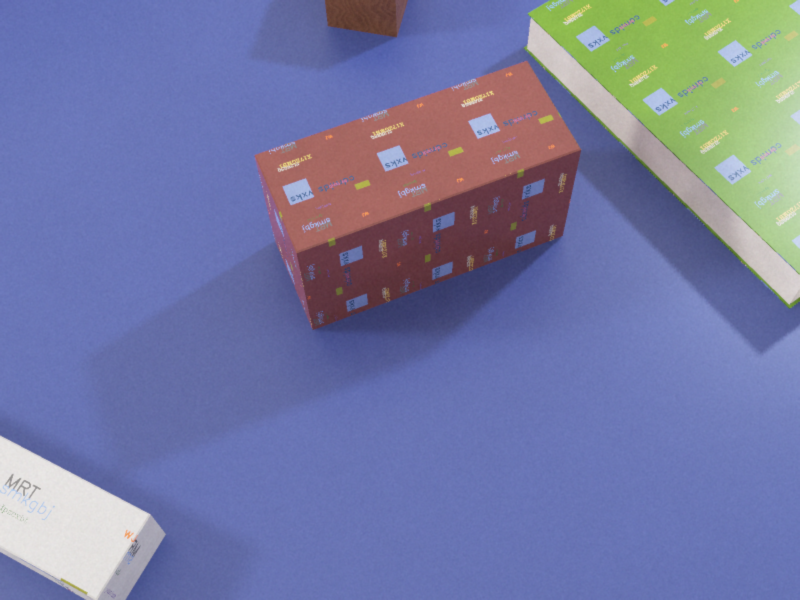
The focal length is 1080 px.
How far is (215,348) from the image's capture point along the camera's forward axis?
632 millimetres

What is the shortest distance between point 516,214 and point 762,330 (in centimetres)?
16.0

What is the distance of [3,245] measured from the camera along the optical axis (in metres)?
0.668

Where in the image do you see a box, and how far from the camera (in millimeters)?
(419,192), 571 millimeters

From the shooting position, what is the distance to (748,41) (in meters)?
0.686

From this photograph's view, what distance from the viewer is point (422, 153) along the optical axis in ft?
1.910

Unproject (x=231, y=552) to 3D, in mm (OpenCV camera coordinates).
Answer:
(-90, 134, 575)

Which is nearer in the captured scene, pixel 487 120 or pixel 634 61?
pixel 487 120

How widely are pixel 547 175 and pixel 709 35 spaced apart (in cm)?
18.3

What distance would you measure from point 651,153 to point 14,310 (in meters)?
0.399

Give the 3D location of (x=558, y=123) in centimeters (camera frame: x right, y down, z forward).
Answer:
(8.6, -9.6, 58.9)

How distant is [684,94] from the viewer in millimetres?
668

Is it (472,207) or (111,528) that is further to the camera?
(472,207)

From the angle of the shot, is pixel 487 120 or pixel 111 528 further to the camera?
pixel 487 120

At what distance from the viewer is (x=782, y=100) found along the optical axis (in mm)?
664

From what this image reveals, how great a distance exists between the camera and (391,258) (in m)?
0.600

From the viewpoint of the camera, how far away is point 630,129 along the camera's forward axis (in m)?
0.677

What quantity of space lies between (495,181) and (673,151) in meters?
0.138
